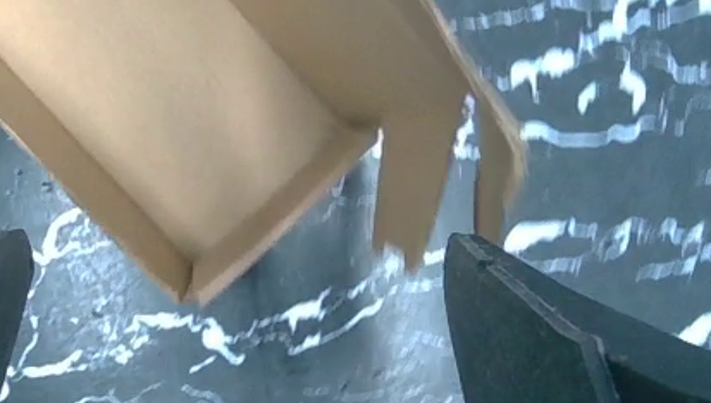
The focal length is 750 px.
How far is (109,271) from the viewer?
1.021ft

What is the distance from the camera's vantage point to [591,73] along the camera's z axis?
1.087 feet

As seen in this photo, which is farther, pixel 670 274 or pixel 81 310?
pixel 670 274

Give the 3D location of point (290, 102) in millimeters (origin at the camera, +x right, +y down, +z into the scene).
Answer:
(-28, -42, 315)

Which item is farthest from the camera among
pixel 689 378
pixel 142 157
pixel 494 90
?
pixel 494 90

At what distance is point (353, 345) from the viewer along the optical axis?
1.054 ft

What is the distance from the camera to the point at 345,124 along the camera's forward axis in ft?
1.022

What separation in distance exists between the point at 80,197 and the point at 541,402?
8.31 inches

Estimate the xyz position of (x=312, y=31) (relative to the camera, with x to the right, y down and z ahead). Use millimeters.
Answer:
(-16, -60, 262)

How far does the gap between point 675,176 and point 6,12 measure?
293 mm

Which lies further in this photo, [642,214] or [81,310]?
[642,214]

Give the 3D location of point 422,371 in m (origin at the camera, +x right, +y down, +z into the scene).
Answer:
(0.027, 0.071, 0.324)

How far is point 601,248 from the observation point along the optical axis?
0.332m

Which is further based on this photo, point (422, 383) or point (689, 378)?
point (422, 383)

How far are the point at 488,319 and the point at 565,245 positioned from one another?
21.6 cm

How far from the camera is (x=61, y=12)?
0.980ft

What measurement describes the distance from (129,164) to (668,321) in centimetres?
23.7

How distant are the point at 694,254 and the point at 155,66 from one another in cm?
24.2

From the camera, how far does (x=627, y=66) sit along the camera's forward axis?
333mm

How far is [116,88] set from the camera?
0.304m

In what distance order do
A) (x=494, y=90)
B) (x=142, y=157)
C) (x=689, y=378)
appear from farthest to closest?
(x=494, y=90), (x=142, y=157), (x=689, y=378)

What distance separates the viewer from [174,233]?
0.311m

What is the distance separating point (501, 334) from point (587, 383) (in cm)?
2.9
